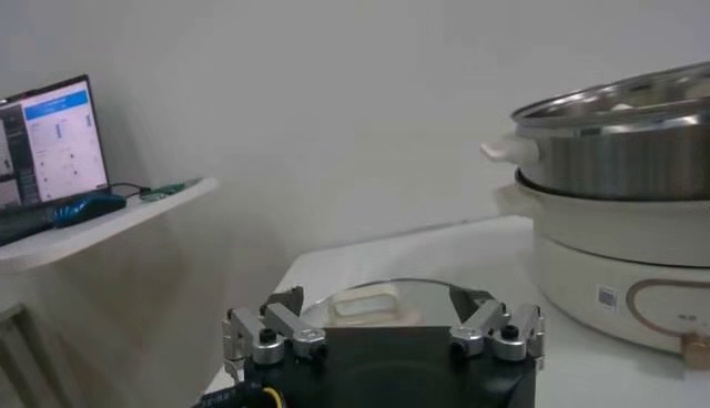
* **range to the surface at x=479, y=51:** 649 mm
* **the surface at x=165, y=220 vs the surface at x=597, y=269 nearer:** the surface at x=597, y=269
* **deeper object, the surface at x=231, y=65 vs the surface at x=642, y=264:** the surface at x=231, y=65
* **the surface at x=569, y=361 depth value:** 336 mm
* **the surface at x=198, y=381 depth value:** 1007 mm
